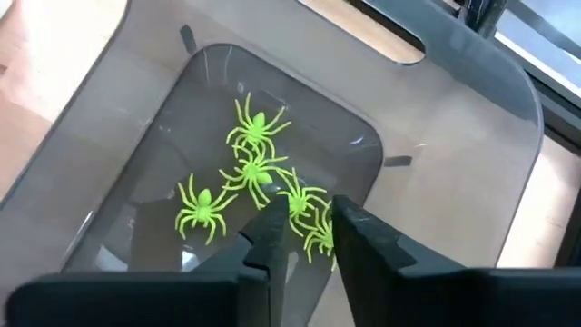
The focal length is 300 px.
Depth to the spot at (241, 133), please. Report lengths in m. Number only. 0.151
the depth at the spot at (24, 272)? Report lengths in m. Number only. 0.134
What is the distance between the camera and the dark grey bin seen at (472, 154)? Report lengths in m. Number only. 0.182
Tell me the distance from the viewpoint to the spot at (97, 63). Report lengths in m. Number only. 0.146
